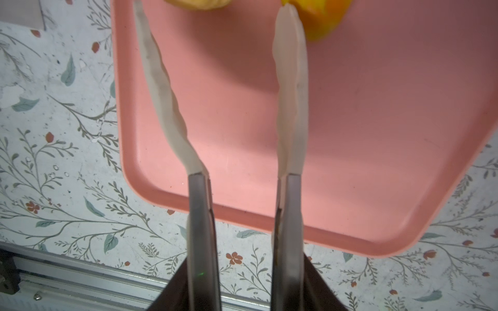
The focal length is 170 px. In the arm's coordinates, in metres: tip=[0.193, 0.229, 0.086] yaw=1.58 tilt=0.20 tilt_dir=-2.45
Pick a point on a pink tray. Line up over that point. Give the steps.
Pink tray: pixel (403, 69)
Where the gripper would land: (255, 185)
Gap right in the picture ≈ 0.103 m
Gap up in the picture ≈ 0.090 m
Picture right, in the arm's axes = (cos(yaw), sin(yaw)) = (cos(1.58), sin(1.58)) = (-0.009, 1.000)
Picture up, in the arm's axes = (-sin(yaw), cos(yaw)) = (-1.000, -0.009)
Move = gap right · picture right + gap up · picture up = 0.103 · (-0.009, 1.000) + 0.090 · (-1.000, -0.009) = (-0.091, 0.102) m
Goal = tip + move = (0.193, 0.229) + (-0.091, 0.102) = (0.102, 0.331) m
Distance to move = √((-0.091)² + 0.102²) = 0.137 m
Lined up before the move (within 0.02 m)? 0.137 ≥ 0.02, so no
